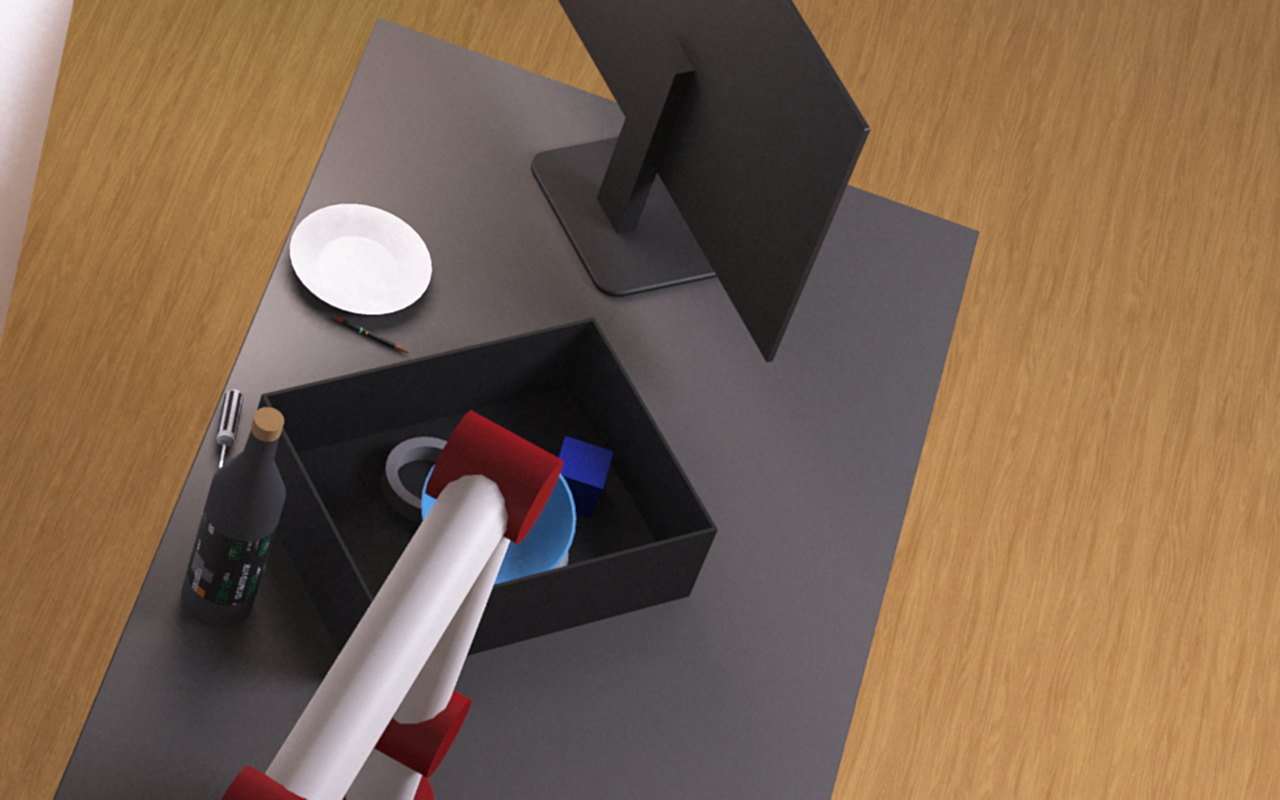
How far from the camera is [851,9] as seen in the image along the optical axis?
6.731m

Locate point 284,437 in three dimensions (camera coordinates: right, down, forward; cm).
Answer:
(-36.9, 3.9, 454.3)

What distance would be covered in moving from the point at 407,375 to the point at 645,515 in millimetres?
305

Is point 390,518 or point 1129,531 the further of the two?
point 1129,531

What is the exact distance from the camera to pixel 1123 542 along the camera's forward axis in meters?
6.180

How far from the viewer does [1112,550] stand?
6165mm

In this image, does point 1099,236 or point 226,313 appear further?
point 1099,236

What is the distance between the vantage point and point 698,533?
4599 millimetres

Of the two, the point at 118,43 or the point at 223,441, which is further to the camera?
the point at 118,43

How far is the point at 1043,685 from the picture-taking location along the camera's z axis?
598.0 centimetres

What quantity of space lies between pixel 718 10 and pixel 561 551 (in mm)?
622

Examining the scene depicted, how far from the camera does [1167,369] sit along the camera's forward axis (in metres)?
6.414

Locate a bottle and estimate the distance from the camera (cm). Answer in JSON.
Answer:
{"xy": [236, 529], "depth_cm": 439.3}

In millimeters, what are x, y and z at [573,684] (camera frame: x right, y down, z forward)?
(-70, 298, 4586)

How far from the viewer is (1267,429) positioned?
6388 millimetres

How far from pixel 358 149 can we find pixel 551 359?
0.394 meters

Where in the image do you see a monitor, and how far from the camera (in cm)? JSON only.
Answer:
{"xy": [707, 153], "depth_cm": 481.8}

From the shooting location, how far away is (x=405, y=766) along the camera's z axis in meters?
4.301

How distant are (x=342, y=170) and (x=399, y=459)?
0.436 meters
